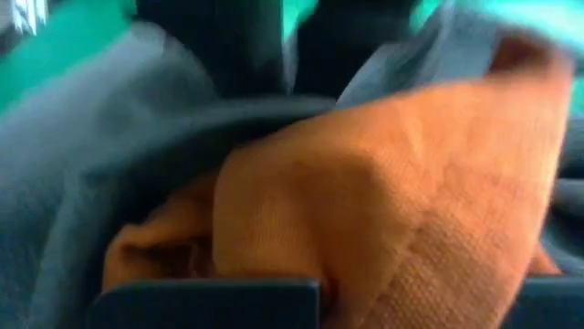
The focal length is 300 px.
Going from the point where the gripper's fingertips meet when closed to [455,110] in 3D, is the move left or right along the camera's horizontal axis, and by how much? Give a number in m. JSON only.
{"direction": "right", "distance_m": 0.026}

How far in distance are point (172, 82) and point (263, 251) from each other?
0.070m

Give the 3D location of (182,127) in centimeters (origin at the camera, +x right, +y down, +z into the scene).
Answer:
(-3.1, -1.0, 8.1)

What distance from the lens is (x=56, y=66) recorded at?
24.9cm

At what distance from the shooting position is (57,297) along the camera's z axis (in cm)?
8.1

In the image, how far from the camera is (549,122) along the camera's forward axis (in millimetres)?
64

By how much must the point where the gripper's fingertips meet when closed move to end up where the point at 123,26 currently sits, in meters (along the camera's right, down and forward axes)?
(-0.180, -0.155, 0.180)

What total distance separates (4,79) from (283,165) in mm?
296

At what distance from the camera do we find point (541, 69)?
6.9 cm

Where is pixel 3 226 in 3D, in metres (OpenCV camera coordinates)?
(-0.086, 0.018, 0.086)

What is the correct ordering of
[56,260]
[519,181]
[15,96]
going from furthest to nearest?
[15,96], [56,260], [519,181]

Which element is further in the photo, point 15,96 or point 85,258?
point 15,96

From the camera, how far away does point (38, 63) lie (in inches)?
9.92

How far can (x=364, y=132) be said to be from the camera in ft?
0.208

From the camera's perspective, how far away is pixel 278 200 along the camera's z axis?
0.066 metres

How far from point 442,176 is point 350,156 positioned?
0.019 meters

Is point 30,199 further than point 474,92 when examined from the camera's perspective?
Yes

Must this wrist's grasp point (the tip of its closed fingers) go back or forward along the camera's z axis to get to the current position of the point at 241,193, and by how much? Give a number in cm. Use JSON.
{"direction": "back", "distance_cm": 4.1}

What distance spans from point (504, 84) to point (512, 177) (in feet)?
0.079

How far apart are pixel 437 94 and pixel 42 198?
11.6cm

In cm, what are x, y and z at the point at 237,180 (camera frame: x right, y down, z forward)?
(-1.3, 0.4, 6.9)

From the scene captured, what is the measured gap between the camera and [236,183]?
69 millimetres

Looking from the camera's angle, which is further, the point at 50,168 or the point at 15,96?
the point at 15,96

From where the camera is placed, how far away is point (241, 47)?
0.273 feet

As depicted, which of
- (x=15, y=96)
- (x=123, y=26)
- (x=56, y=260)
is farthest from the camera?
(x=123, y=26)

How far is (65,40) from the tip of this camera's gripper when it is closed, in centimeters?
31.1
